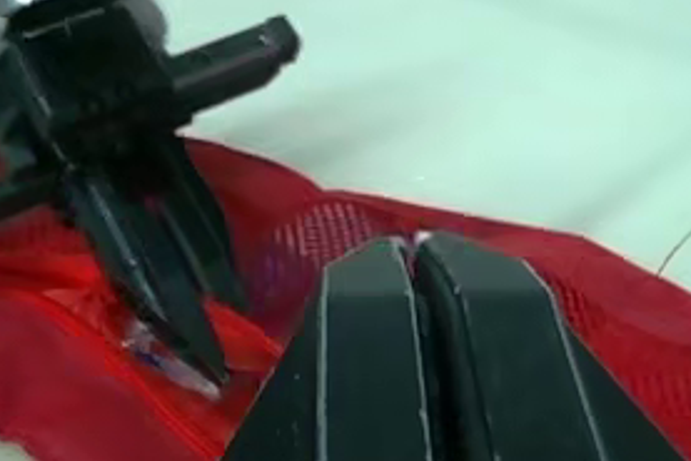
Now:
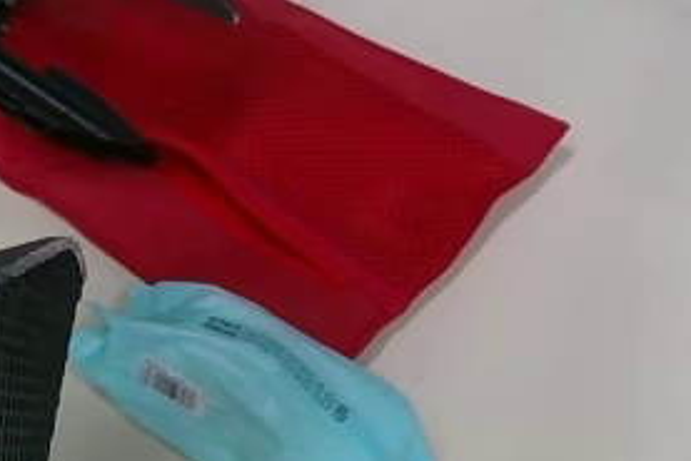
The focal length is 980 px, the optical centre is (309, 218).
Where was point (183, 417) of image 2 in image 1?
out of view
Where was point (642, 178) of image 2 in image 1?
out of view
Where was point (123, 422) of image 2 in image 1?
out of view
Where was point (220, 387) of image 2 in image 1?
out of view
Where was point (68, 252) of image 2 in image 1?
on the gripper
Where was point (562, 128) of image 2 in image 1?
out of view
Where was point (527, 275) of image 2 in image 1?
out of view
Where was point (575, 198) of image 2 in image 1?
out of view
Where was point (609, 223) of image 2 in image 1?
out of view
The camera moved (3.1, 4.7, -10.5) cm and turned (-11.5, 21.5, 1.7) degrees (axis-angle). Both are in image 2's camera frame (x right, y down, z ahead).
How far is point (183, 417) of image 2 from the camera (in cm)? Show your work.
In image 1: out of view, so can't triangulate
Depth by eye ≈ 26.3 cm
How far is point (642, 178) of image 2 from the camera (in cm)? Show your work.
In image 1: out of view, so can't triangulate
Depth by eye ≈ 39.1 cm
